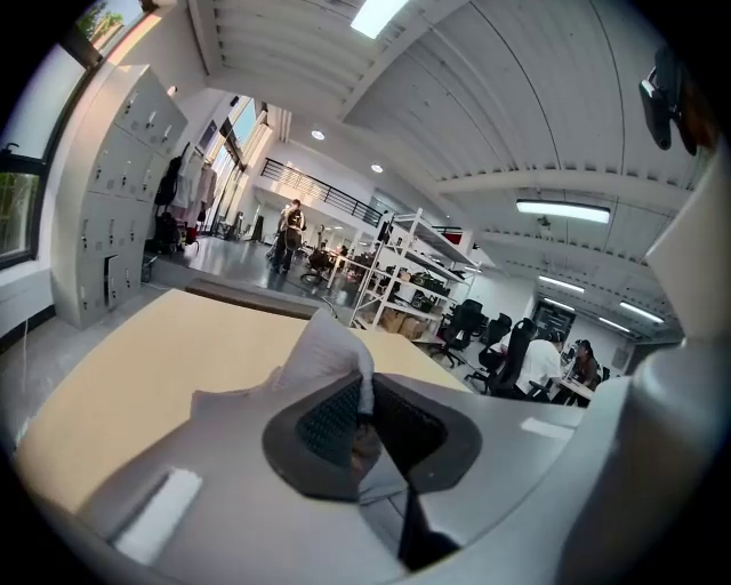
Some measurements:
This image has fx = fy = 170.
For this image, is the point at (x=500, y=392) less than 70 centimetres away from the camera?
No
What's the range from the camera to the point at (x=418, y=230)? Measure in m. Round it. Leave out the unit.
2.44
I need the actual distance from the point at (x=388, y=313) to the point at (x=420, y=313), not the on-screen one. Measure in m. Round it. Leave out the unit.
0.52
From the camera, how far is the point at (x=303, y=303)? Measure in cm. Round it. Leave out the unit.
250
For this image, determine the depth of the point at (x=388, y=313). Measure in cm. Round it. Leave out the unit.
272
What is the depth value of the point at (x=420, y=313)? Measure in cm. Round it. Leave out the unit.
269
